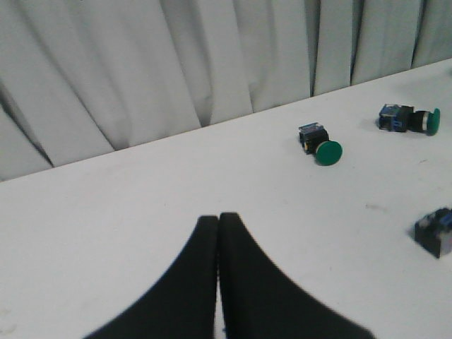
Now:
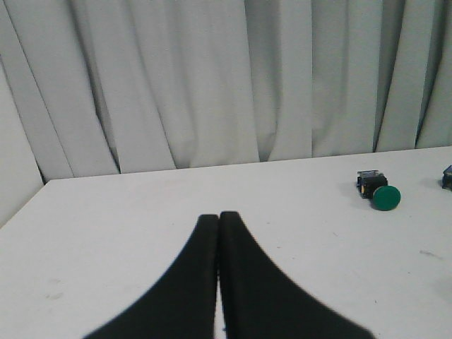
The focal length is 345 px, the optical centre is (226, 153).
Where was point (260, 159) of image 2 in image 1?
[201, 125]
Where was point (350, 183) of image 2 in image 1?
[293, 138]
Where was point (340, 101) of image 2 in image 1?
[272, 51]
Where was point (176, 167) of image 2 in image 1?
[114, 148]
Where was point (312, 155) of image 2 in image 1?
[253, 111]
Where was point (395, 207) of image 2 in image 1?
[338, 161]
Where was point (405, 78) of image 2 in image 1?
[333, 16]
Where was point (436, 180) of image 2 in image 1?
[373, 120]
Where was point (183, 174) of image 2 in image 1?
[124, 156]
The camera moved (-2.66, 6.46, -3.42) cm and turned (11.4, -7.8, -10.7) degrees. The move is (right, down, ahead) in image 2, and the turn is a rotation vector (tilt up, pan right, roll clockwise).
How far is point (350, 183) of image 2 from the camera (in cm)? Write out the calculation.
In image 1: (293, 138)
Lens distortion: small
Without the rotation = (293, 138) rotated by (-11.4, 7.8, 10.7) degrees = (340, 226)
Shift in y = 226 - 183 = 43 px
Pixels from centre = 226 - 153 = 73 px
Depth = (focal length * move down - pixels from centre * move ahead) / shift = (345 * 6.46 - 73 * (-3.42)) / 43 = (2228.7 - (-249.66)) / 43 = 2478.36 / 43 = 57.6 cm
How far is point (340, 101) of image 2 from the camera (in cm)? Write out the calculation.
In image 1: (272, 51)
Lens distortion: small
Without the rotation = (272, 51) rotated by (-11.4, 7.8, 10.7) degrees = (330, 135)
Shift in y = 135 - 101 = 34 px
Pixels from centre = 135 - 153 = -18 px
Depth = (focal length * move down - pixels from centre * move ahead) / shift = (345 * 6.46 - (-18) * (-3.42)) / 34 = (2228.7 - 61.56) / 34 = 2167.14 / 34 = 63.7 cm
